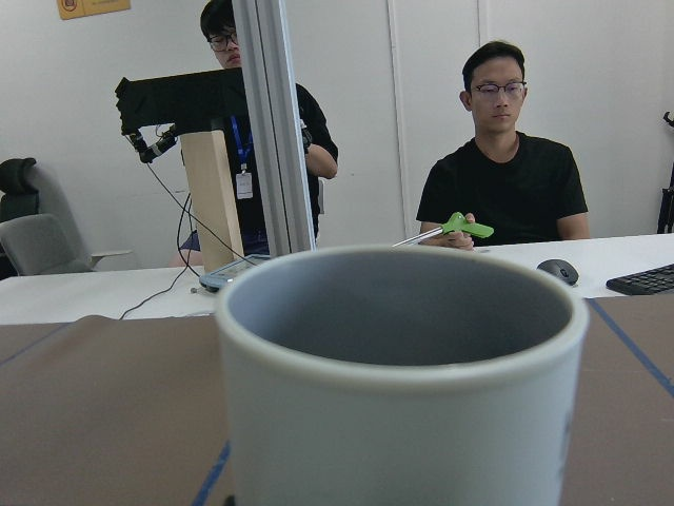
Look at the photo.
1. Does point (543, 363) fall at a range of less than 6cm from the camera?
no
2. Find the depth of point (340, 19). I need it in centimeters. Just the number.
234.9
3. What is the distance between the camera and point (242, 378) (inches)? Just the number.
3.7
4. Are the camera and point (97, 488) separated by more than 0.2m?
yes
